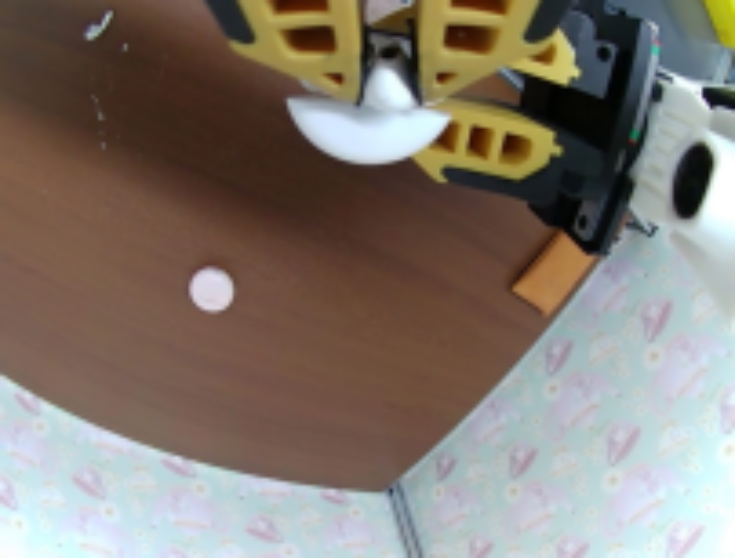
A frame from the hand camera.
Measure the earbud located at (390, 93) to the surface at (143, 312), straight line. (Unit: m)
0.420 meters.

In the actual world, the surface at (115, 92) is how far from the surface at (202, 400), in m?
0.409 meters.

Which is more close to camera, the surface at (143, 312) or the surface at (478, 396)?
The surface at (143, 312).

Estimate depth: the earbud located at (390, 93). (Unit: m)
0.081 meters.

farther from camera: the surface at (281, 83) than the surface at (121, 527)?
Nope.

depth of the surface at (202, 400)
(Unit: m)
0.475 meters.

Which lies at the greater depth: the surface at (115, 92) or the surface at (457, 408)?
The surface at (457, 408).

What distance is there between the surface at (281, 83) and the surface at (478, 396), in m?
0.534 meters.

